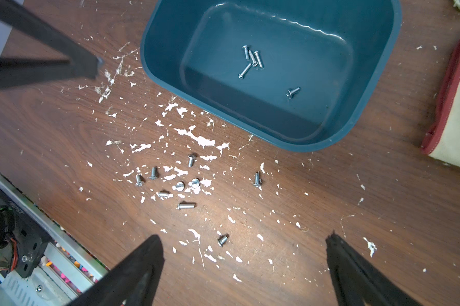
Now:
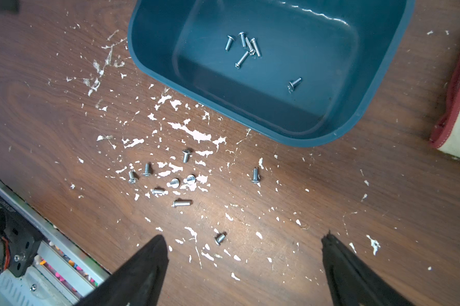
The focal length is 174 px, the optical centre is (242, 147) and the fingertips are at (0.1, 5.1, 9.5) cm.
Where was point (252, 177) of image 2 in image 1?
[254, 181]
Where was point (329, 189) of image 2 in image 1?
[328, 193]
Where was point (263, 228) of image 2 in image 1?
[264, 230]
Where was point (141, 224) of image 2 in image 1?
[146, 226]
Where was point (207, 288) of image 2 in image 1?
[209, 290]
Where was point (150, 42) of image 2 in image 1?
[160, 54]
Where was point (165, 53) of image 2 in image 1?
[173, 63]
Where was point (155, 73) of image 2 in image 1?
[163, 82]
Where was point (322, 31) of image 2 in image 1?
[319, 45]
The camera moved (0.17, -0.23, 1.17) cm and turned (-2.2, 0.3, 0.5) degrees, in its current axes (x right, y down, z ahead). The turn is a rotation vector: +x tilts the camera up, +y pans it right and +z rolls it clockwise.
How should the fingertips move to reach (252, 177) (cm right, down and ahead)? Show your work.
Match in image 1: (254, 181)
Lens distortion: small
Corrected for the turn = (254, 181) rotated by (2.2, -0.3, -0.5) degrees = (253, 174)
Disparity in y = 174 − 177 = -3 px, too small to triangulate
Depth ≈ 21.0 cm
Right of the camera ≈ 1.3 cm
Down from the camera ≈ 3.4 cm
Offset = (right, down, depth) − fingertips = (1.3, 3.4, 21.0) − (0.1, 5.1, 9.5) = (1.2, -1.7, 11.5) cm
Between the fingers? no
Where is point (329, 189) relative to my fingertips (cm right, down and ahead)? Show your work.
Match in image 1: (328, 193)
Lens distortion: small
Corrected for the turn = (328, 193) rotated by (2.2, -0.3, -0.5) degrees = (326, 185)
Disparity in y = 185 − 189 = -4 px, too small to triangulate
Depth ≈ 19.0 cm
Right of the camera ≈ 9.6 cm
Down from the camera ≈ 4.2 cm
Offset = (right, down, depth) − fingertips = (9.6, 4.2, 19.0) − (0.1, 5.1, 9.5) = (9.5, -0.9, 9.5) cm
Between the fingers? no
